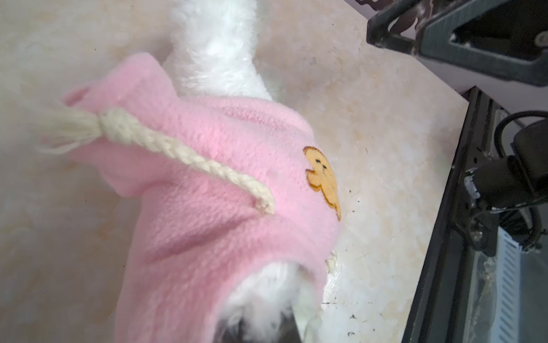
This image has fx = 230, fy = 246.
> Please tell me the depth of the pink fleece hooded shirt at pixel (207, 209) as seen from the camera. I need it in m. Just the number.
0.074
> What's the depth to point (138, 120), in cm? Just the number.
7.0
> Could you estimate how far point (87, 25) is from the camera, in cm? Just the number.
28.5
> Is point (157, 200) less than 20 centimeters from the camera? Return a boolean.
true
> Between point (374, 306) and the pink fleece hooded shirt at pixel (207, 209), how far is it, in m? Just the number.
0.273
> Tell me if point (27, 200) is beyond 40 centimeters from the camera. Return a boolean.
false
